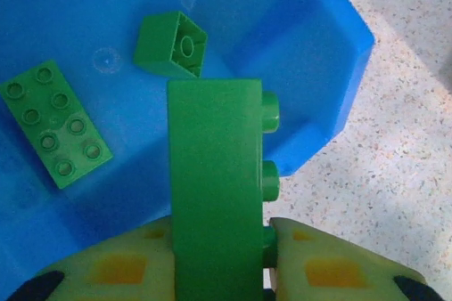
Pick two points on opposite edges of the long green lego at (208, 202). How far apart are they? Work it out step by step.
True size ≈ 1.8 cm
Edge pixels: (171, 202), (261, 202)
Apparent size = 261 - 171 = 90 px
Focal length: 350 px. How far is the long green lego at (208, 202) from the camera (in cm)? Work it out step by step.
Depth = focal length · true size / apparent size = 350 · 1.8 / 90 = 7.0 cm
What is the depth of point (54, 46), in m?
0.207
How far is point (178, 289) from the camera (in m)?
0.070
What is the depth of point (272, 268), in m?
0.075
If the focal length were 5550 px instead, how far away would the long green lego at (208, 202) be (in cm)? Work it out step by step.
Depth = focal length · true size / apparent size = 5550 · 1.8 / 90 = 111.0 cm
